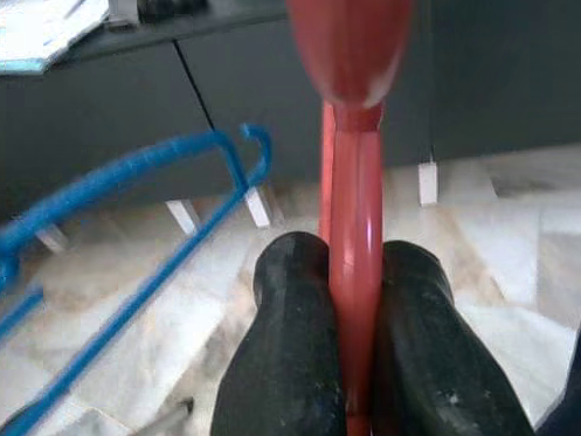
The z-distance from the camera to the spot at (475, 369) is 0.059 m.
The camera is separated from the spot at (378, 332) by 0.074 m.
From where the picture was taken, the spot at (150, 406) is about 0.936 m away.
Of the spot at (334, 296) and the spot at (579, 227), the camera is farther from the spot at (579, 227).
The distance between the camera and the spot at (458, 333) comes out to 0.064 m.
